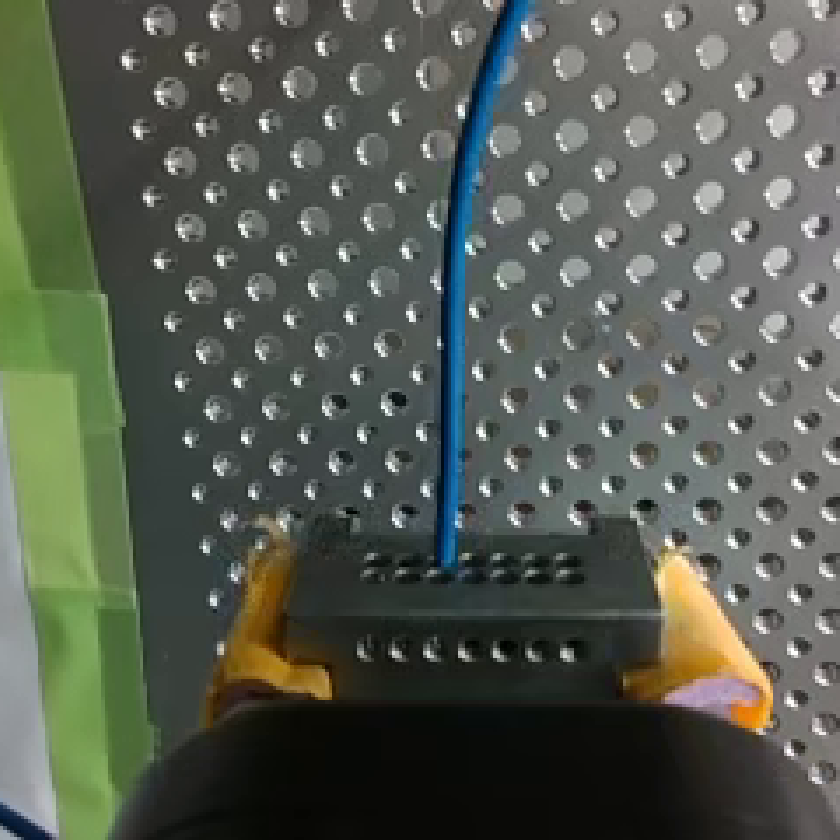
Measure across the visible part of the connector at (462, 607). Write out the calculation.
Physical span ≈ 4.0 cm
Edges: (288, 604), (659, 611)
Span in the image = √((659 - 288)² + (611 - 604)²) = 371 px
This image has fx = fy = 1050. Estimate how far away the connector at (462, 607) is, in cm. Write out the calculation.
Depth = focal length · physical span / span in the image = 1050 · 4.0 / 371 = 11.3 cm
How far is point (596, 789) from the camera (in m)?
0.075
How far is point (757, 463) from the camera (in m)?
0.336
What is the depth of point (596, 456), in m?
0.341
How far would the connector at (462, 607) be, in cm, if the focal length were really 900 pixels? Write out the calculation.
Depth = focal length · physical span / span in the image = 900 · 4.0 / 371 = 9.7 cm
